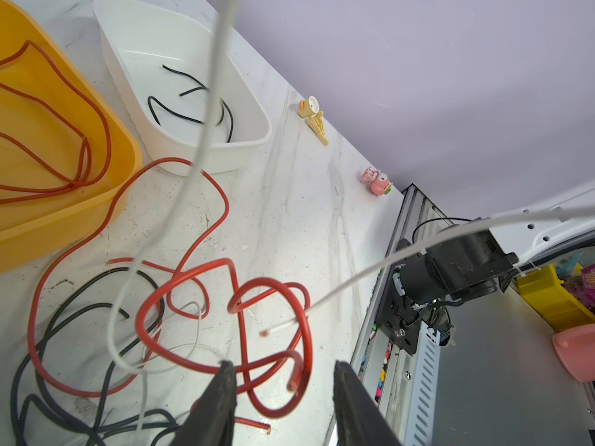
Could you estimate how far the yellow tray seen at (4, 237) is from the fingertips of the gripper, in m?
0.192 m
